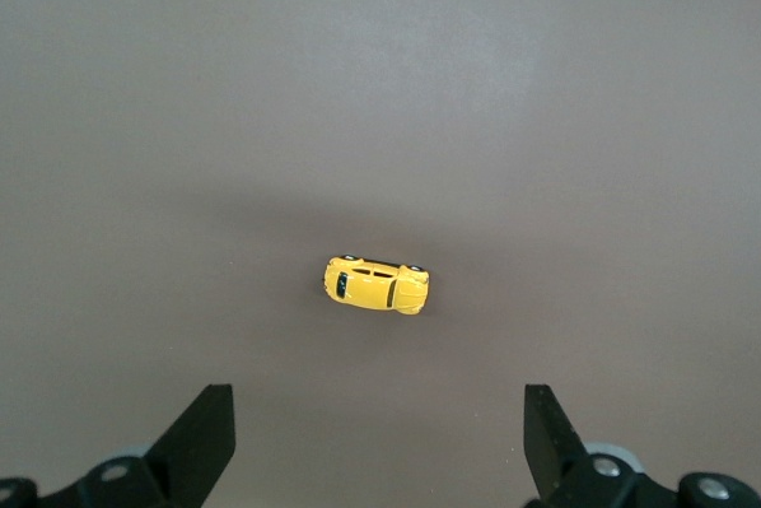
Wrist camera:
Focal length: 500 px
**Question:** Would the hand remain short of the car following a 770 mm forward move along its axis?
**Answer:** No

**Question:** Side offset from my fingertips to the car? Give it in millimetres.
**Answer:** Roughly 23 mm left for the car.

